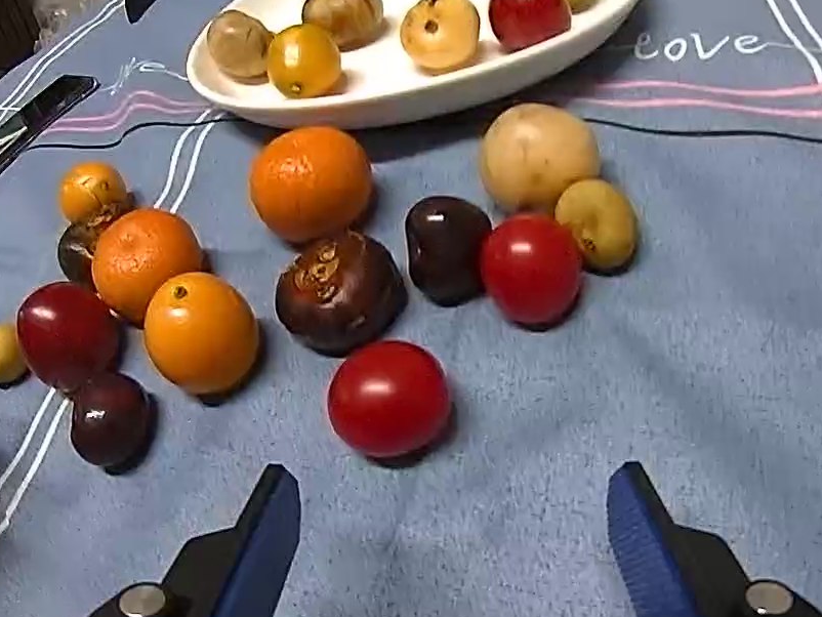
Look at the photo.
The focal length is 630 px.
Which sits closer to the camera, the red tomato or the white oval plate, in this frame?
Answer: the red tomato
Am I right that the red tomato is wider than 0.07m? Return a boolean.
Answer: false
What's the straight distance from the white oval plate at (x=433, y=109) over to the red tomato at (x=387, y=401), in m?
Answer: approximately 0.133m
